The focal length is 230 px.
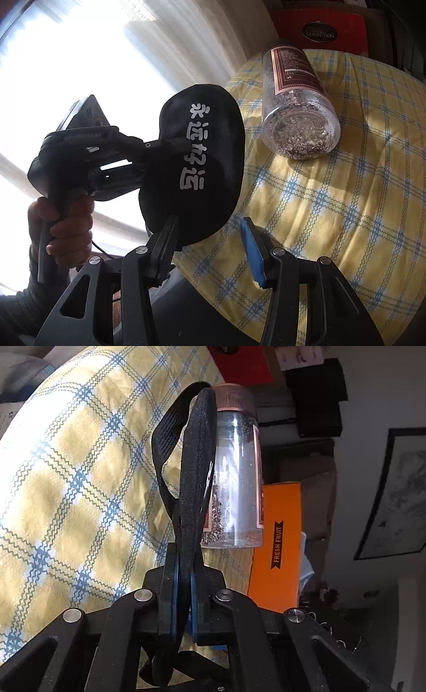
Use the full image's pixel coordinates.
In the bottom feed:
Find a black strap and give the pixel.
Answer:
(165,445)

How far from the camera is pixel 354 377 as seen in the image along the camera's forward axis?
0.80 meters

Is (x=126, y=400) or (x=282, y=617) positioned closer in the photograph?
(x=282, y=617)

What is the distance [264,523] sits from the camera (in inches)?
18.23

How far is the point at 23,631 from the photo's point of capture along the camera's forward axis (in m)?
0.07

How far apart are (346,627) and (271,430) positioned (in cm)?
119.9

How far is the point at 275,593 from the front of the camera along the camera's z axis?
0.38 metres

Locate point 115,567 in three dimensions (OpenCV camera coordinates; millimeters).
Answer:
(-58, 31, 130)

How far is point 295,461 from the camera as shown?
1.20 metres

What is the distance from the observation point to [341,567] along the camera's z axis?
2.41m

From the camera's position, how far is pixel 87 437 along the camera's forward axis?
11.0cm

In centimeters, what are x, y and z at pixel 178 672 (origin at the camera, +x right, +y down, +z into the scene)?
(-2.7, 15.1, 18.6)

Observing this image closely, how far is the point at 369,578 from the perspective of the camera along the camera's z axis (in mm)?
2576

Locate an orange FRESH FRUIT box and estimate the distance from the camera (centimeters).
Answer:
[278,546], 42.5 centimeters

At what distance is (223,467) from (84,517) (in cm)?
12.7

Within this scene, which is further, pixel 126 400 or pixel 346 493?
pixel 346 493

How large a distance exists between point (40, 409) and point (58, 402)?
0.50 inches

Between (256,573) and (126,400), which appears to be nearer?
(126,400)

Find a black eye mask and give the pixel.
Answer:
(198, 460)

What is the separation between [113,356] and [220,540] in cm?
17.2
